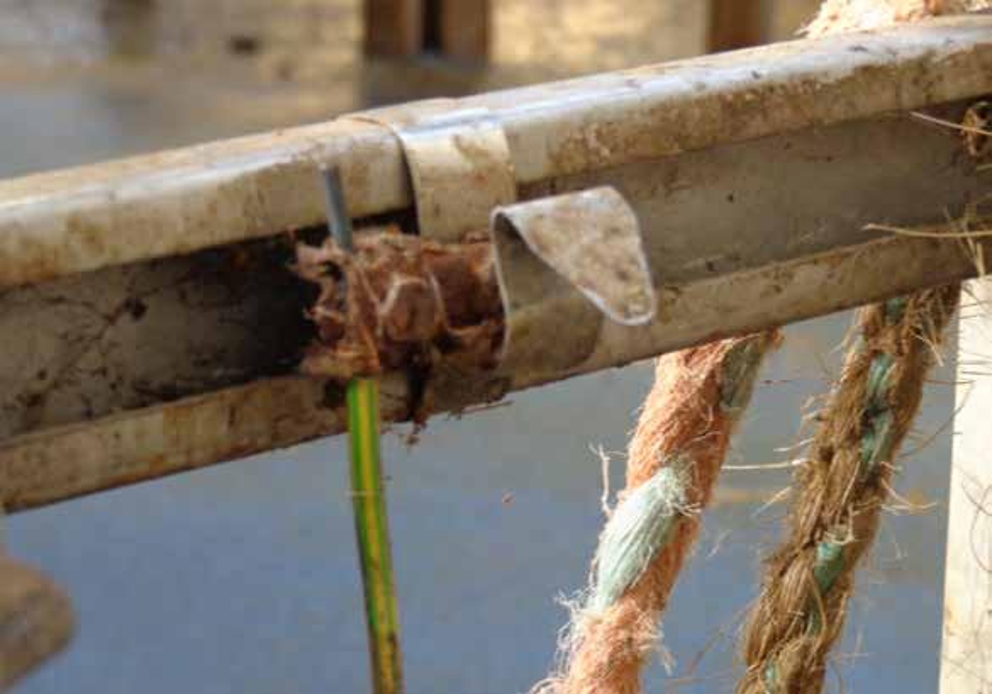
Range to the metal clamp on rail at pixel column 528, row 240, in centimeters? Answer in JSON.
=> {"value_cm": 58.0}
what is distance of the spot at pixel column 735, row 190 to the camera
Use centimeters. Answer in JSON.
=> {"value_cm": 68.3}
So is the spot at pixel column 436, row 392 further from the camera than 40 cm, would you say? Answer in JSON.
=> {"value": true}
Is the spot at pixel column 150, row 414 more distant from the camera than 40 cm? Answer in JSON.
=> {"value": true}
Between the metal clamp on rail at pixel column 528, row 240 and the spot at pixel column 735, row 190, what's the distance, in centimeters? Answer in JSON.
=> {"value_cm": 11.4}
